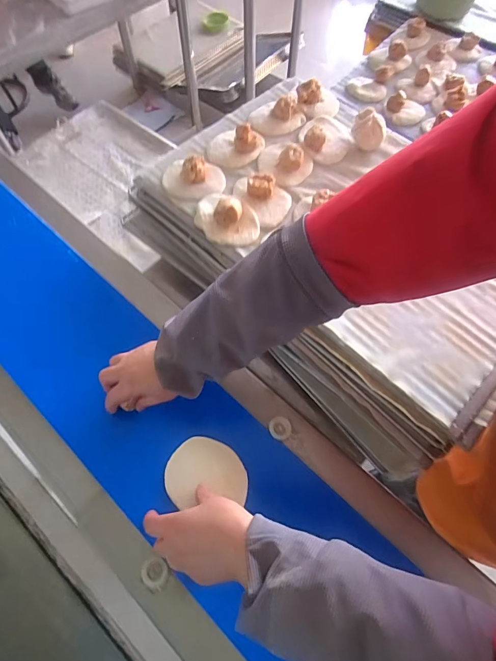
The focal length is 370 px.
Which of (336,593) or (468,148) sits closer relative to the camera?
(468,148)

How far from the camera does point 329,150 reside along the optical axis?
2.056 feet

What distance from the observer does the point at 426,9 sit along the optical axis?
0.91 m

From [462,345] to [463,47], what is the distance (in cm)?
83.2

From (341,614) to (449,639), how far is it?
7.4cm

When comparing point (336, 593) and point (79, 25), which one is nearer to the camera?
point (336, 593)

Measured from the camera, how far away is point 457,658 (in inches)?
9.94

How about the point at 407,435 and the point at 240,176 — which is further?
the point at 240,176

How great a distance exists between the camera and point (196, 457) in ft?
1.60

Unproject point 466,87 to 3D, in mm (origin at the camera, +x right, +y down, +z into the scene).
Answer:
(488, -542, 833)

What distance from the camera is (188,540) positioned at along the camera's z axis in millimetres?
390

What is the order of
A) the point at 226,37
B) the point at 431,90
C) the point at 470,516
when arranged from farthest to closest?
the point at 226,37
the point at 431,90
the point at 470,516

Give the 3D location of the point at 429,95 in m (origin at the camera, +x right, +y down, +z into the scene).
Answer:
(0.403, -0.522, 0.830)

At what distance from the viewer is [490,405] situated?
451 mm

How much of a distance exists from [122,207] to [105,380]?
57.4cm

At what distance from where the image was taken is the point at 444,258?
274 mm

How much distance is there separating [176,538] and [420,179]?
403 mm

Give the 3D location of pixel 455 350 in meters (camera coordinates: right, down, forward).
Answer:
(0.268, 0.026, 0.482)

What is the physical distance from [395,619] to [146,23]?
8.505 feet

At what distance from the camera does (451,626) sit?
0.27m

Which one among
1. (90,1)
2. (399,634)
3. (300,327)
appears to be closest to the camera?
(399,634)

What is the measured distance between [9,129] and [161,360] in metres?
2.05

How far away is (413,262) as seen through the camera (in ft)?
0.93
